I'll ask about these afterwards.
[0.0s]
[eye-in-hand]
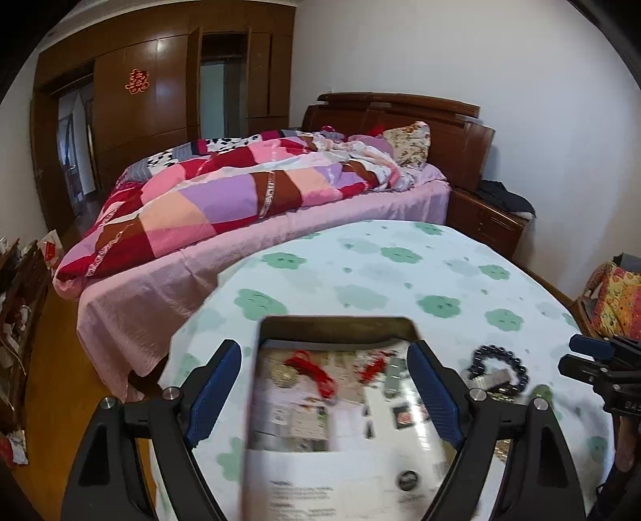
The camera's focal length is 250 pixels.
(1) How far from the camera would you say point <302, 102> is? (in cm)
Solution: 263.0 cm.
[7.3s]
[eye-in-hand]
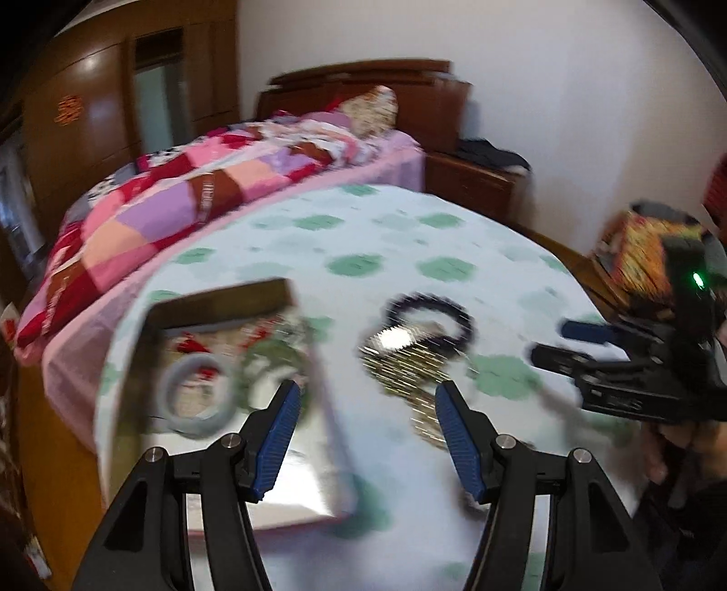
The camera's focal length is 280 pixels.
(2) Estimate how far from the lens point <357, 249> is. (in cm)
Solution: 34.4 cm.
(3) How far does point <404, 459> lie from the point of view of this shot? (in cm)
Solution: 16.8 cm.
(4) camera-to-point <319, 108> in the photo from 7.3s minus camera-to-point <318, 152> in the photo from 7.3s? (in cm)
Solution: 60.6 cm.
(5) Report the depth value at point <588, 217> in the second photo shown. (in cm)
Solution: 121.4 cm.
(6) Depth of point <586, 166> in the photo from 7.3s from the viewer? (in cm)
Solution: 105.3 cm.
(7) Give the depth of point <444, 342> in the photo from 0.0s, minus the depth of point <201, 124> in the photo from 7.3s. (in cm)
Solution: -187.5 cm.
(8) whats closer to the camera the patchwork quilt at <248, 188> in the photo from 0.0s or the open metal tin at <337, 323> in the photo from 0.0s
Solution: The open metal tin.
